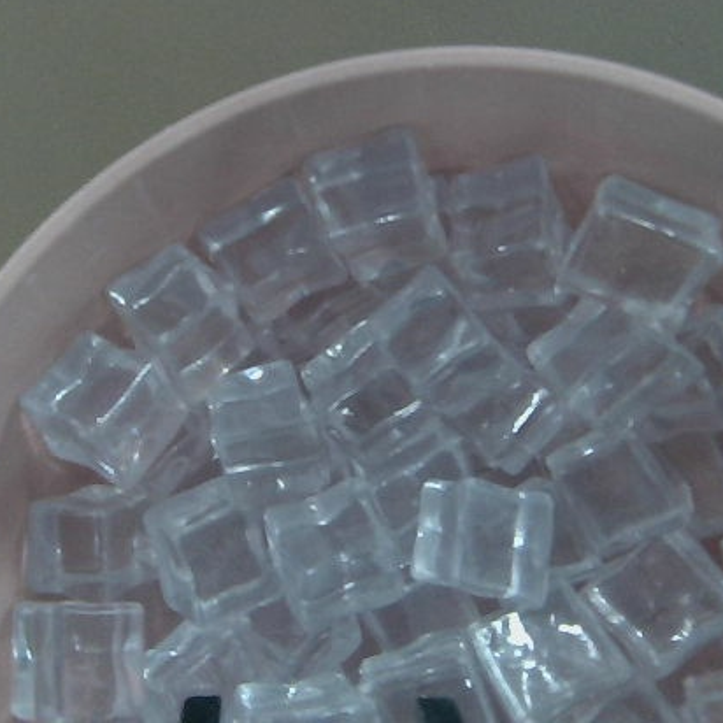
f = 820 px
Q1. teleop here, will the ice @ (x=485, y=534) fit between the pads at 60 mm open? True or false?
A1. true

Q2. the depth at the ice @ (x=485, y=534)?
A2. I'd estimate 17.2 cm.

